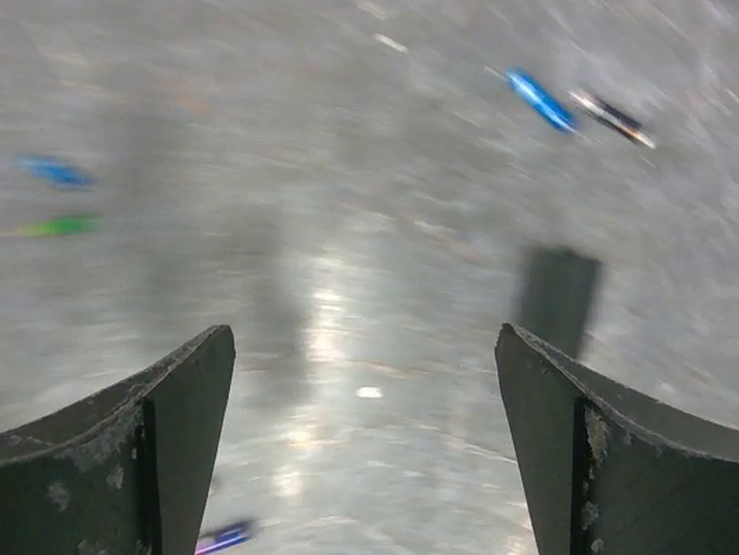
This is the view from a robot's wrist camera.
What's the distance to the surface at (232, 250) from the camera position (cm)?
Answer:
33.7
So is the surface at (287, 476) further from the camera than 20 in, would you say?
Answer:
No.
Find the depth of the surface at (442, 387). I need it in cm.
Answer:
30.4
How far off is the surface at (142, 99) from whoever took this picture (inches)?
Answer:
14.0
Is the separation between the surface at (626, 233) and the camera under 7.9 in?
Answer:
No.
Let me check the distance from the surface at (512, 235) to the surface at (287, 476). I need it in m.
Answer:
0.193
